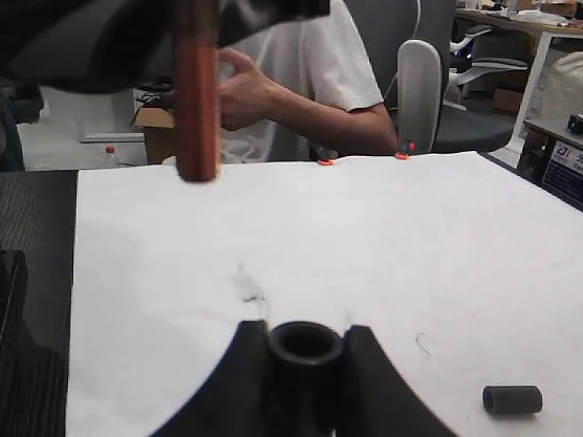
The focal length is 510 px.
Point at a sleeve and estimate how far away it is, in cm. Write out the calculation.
Pixel: (511, 398)
Endpoints: (482, 401), (542, 401)
Size in pixels = 542 - 482 = 60 px
Physical size ≈ 3.8 cm
Depth = focal length × physical size / size in pixels = 510 × 3.8 / 60 = 32.3 cm
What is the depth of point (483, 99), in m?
3.303
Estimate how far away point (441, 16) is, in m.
2.077
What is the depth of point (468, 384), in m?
0.359
